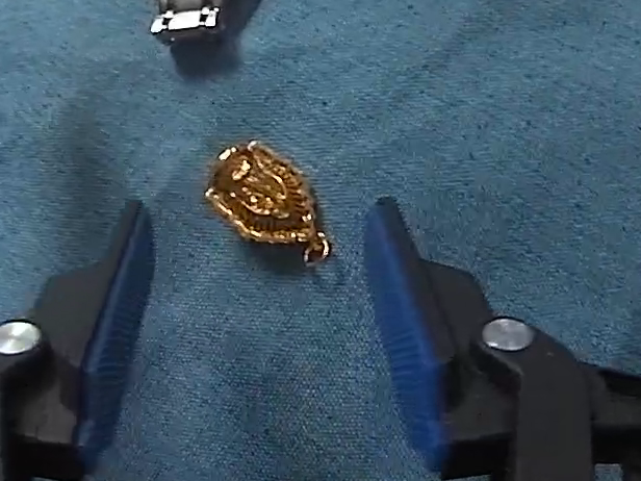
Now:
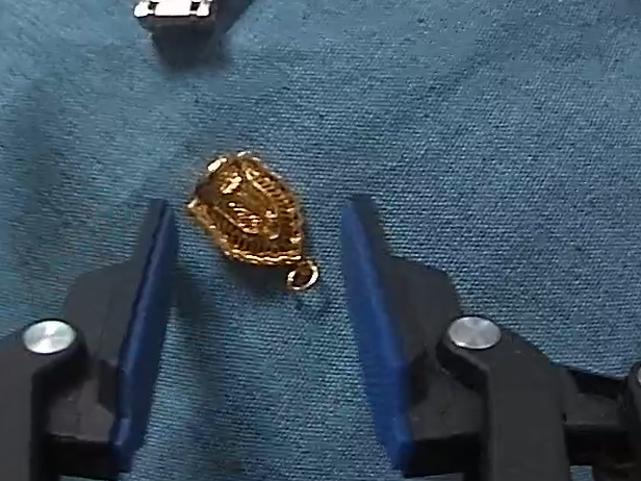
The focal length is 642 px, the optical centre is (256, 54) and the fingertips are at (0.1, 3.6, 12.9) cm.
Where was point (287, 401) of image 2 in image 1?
[311, 370]
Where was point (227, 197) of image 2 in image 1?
[239, 183]
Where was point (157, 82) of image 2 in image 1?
[177, 90]
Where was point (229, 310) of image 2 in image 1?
[252, 289]
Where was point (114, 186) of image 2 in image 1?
[145, 186]
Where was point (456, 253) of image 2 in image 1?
[460, 218]
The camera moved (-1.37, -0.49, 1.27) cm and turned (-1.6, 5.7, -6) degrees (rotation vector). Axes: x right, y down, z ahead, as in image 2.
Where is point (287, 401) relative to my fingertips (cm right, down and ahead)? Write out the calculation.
Same point in image 1: (311, 370)
Lens distortion: large, but it mostly cancels out here
With the camera's turn undone = (311, 370) rotated by (1.6, -5.7, 6) degrees = (215, 348)
Parallax in x = 215 − 287 = -72 px
Pixels from centre = 215 − 256 = -41 px
Depth = (focal length × move right − pixels from centre × move ahead) / parallax = (642 × (-1.37) − (-41) × 1.27) / (-72) = (-879.54 − (-52.07)) / (-72) = -827.47 / (-72) = 11.5 cm
Right of the camera ≈ 0.6 cm
Down from the camera ≈ 6.9 cm
From the fingertips = (right, down, depth) − fingertips = (0.6, 6.9, 11.5) − (0.1, 3.6, 12.9) = (0.5, 3.3, -1.4) cm
Between the fingers? no
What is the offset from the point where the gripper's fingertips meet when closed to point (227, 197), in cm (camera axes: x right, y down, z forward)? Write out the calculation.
Same point in image 1: (239, 183)
Lens distortion: small
With the camera's turn undone = (239, 183) rotated by (1.6, -5.7, 6) degrees = (163, 160)
Parallax in x = 163 − 227 = -64 px
Pixels from centre = 163 − 256 = -93 px
Depth = (focal length × move right − pixels from centre × move ahead) / parallax = (642 × (-1.37) − (-93) × 1.27) / (-64) = (-879.54 − (-118.11)) / (-64) = -761.43 / (-64) = 11.9 cm
Right of the camera = (x − centre x) × depth / focal length = (227 − 256) × 11.9 / 642 = -0.5 cm
Down from the camera = (y − centre y) × depth / focal length = (197 − 54) × 11.9 / 642 = 2.7 cm
From the fingertips = (right, down, depth) − fingertips = (-0.5, 2.7, 11.9) − (0.1, 3.6, 12.9) = (-0.6, -0.9, -1.0) cm
Between the fingers? maybe
